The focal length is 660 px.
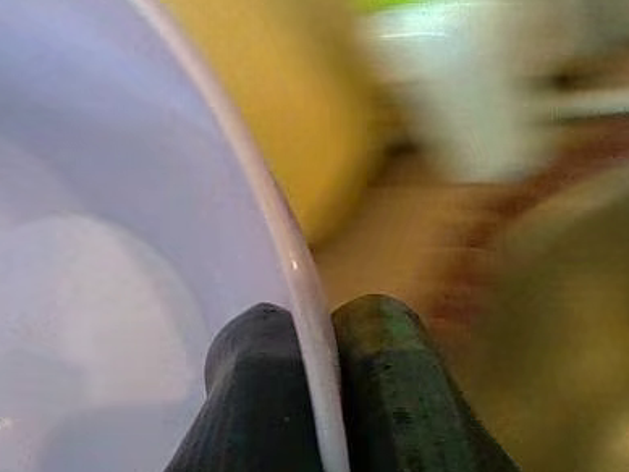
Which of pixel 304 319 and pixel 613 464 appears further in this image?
pixel 613 464

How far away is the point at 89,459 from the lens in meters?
0.12

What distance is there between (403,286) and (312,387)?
18.7 cm

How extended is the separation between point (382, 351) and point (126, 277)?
62mm

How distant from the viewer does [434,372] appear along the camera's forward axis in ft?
0.23

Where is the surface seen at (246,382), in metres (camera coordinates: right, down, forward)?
(-0.007, 0.015, 0.066)

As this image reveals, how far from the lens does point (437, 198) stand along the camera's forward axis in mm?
285

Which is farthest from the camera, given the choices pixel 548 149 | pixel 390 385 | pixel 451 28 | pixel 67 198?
pixel 548 149

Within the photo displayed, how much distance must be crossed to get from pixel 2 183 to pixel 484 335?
0.18 metres

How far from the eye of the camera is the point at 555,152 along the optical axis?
269mm

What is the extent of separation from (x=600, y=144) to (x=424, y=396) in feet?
0.73

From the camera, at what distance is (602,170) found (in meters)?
0.25

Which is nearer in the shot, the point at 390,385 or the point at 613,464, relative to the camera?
the point at 390,385

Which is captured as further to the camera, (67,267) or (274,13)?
(274,13)

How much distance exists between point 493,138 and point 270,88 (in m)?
0.09

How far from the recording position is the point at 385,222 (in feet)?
0.95

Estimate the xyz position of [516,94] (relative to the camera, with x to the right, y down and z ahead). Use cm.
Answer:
(7.7, -5.4, 26.0)

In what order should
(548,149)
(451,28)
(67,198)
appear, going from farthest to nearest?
1. (548,149)
2. (451,28)
3. (67,198)

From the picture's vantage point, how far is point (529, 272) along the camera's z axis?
25.2 centimetres

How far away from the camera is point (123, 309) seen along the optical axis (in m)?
0.12

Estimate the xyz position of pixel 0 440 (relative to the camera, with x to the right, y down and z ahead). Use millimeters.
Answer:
(-64, 42, 124)

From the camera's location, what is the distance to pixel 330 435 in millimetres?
63
